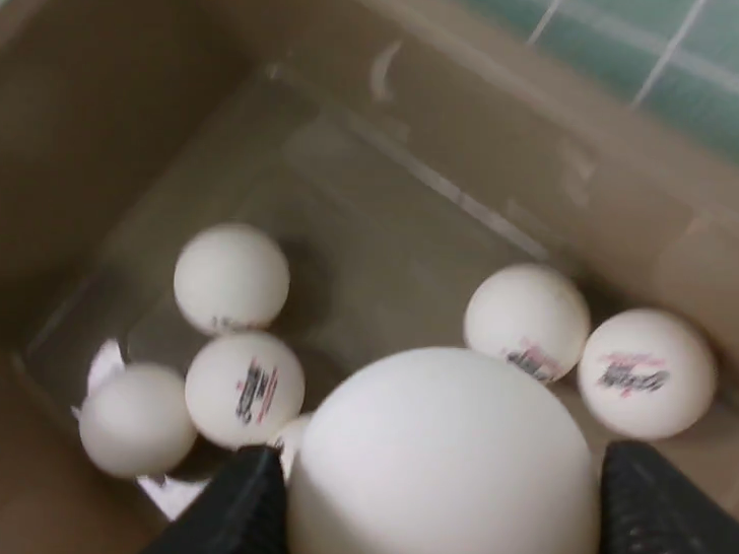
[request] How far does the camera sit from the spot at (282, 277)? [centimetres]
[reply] About 33.9 centimetres.
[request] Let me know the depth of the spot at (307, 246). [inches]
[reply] It's about 14.1 inches away.
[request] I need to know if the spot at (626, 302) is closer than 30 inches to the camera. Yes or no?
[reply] yes
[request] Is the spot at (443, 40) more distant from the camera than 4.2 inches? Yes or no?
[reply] yes
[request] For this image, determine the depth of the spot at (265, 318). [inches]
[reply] 13.1 inches from the camera.
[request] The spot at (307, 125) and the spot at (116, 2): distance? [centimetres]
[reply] Looks like 8.6 centimetres.
